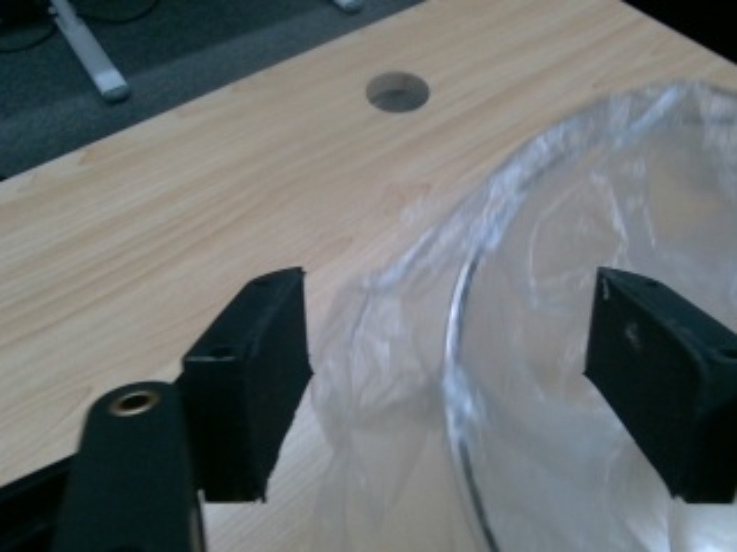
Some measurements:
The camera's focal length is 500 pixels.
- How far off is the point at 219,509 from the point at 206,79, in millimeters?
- roughly 1401 mm
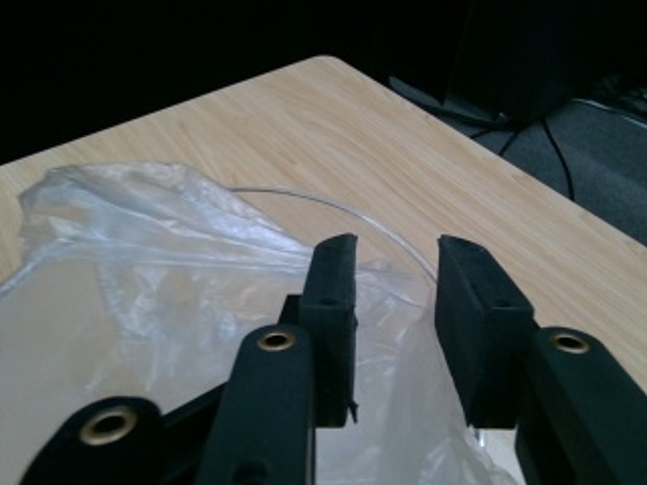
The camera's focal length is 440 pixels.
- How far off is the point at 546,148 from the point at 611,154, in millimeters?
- roughly 231 mm
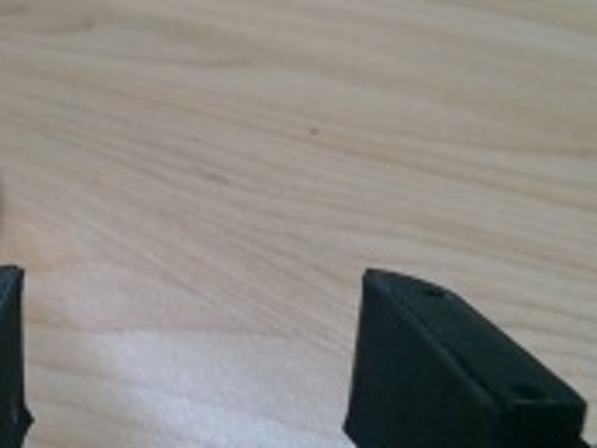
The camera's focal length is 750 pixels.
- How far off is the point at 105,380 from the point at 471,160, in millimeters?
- roughly 120 mm
